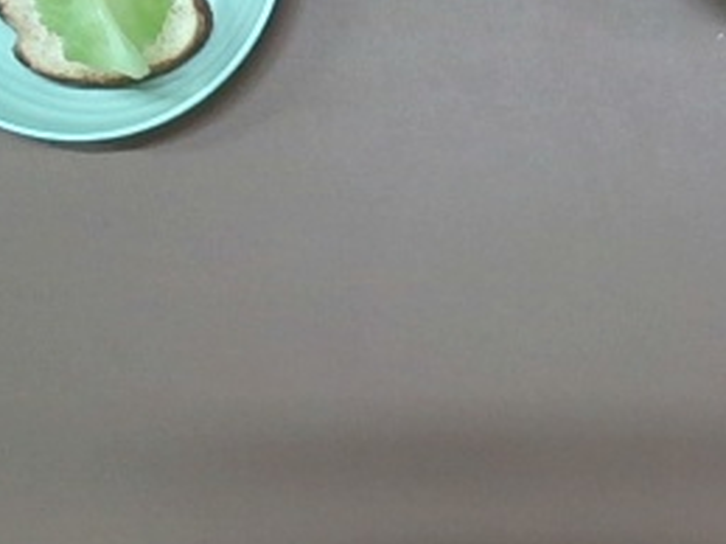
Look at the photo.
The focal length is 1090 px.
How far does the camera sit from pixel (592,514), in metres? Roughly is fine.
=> approx. 0.52 metres
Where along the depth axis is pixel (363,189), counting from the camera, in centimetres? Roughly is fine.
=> approx. 54 centimetres
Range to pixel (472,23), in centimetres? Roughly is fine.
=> approx. 52 centimetres
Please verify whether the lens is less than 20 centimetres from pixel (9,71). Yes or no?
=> no
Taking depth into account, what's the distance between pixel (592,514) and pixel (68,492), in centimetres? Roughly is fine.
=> approx. 26 centimetres
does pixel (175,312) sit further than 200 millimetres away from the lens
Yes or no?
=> yes
